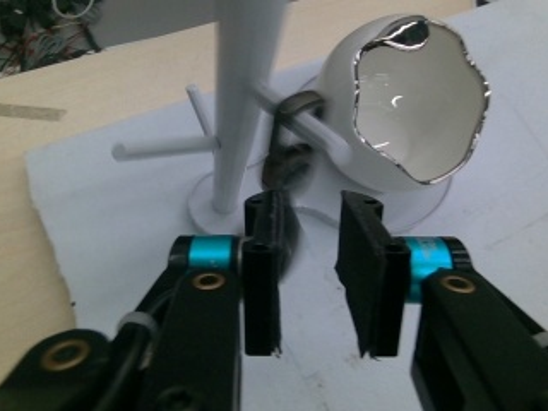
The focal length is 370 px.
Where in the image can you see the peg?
(314, 129)

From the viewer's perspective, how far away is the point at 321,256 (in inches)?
12.37

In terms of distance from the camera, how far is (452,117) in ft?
1.022

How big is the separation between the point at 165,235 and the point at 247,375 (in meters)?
0.125

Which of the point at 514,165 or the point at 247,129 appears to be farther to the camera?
the point at 514,165

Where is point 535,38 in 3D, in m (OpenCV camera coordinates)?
(0.312, -0.200, 0.441)

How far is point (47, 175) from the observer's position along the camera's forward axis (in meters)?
0.297

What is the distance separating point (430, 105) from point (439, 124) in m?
0.018

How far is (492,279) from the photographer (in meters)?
0.335

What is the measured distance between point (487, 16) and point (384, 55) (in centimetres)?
23.8

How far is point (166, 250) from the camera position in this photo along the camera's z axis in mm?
294

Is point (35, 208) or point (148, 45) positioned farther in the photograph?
point (148, 45)

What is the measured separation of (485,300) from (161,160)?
290 millimetres

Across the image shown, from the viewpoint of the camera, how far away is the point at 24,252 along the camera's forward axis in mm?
292

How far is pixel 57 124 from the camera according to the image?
33.0 centimetres

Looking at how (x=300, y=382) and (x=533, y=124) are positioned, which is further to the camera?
(x=533, y=124)

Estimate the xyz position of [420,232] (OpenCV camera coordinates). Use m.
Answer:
(0.132, 0.024, 0.336)

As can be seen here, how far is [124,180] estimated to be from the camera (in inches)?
12.04
